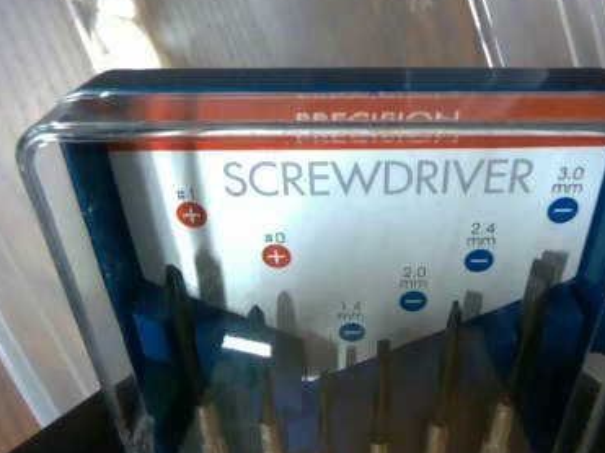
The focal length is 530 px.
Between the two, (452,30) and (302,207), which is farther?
(452,30)

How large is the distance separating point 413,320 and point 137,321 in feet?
0.113

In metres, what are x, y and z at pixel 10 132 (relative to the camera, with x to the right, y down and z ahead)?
(-0.134, -0.043, 0.254)

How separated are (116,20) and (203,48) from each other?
3.9 centimetres

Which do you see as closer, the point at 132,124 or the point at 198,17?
the point at 132,124

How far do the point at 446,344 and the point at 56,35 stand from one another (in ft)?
0.757

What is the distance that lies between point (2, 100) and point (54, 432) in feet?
0.726

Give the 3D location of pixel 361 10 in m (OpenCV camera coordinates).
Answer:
(0.024, -0.087, 0.210)

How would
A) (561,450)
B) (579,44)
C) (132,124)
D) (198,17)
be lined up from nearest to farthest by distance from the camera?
(132,124) → (561,450) → (579,44) → (198,17)

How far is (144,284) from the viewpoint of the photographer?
0.067m

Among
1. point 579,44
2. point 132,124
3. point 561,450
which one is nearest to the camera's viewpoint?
point 132,124

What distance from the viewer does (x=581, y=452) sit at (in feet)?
0.231

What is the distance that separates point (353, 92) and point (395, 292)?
26mm

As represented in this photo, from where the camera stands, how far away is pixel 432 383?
71mm

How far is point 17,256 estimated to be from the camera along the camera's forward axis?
275 mm

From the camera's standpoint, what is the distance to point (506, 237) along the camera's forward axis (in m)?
0.061

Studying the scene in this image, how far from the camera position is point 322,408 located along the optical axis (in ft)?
0.243

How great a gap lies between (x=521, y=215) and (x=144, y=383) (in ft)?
0.172

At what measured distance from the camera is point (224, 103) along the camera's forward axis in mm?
55

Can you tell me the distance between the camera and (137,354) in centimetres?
6.9

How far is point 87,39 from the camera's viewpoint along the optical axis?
0.768 feet

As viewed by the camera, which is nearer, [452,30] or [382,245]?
[382,245]

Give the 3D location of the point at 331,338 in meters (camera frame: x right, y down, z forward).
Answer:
(0.004, 0.015, 0.070)
